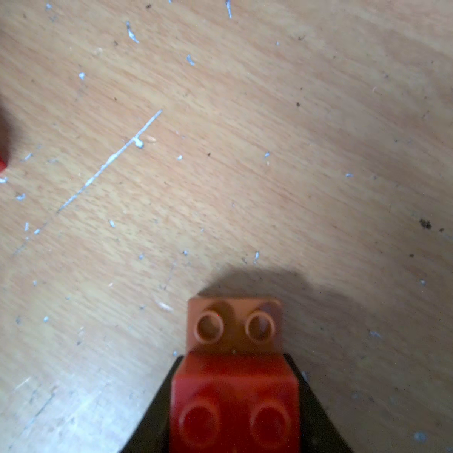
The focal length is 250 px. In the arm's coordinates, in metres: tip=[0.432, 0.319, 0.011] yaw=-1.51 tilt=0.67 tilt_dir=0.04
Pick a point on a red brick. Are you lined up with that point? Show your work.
Red brick: at (234, 408)
Going straight down, the gripper lands at: (228, 368)
Gap right in the image ≈ 0.001 m
Gap up in the image ≈ 0.000 m
Image right, in the arm's axes = (cos(yaw), sin(yaw)) = (cos(-1.51), sin(-1.51)) = (0.061, -0.998)
Image up, in the arm's axes = (-sin(yaw), cos(yaw)) = (0.998, 0.061)
Move = gap right × image right + gap up × image up = 0.001 × (0.061, -0.998) + 0.000 × (0.998, 0.061) = (0.000, -0.001) m
Target = tip + move = (0.432, 0.319) + (0.000, -0.001) = (0.432, 0.318) m
Length of the move = √(0.000² + (-0.001)²) = 0.001 m
Lined up (within 0.02 m)? 0.001 < 0.02, so yes
